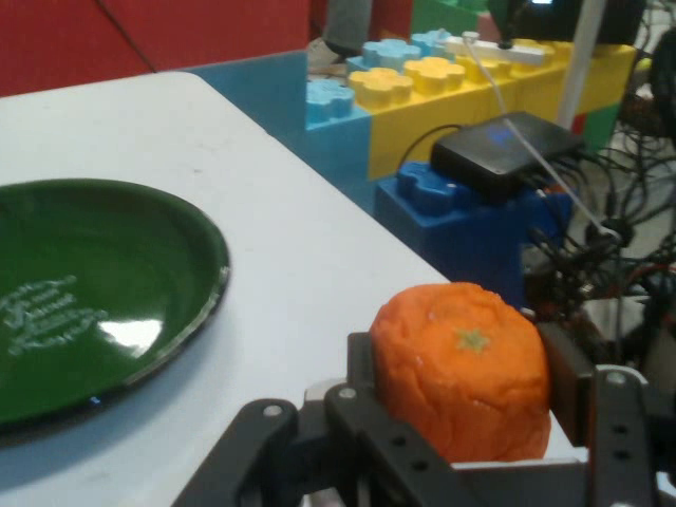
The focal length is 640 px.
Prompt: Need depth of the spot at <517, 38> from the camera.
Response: 156.3 cm

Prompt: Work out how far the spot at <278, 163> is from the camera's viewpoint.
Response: 55.1 cm

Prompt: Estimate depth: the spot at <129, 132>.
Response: 58.3 cm

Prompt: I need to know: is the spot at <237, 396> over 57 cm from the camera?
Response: Nope

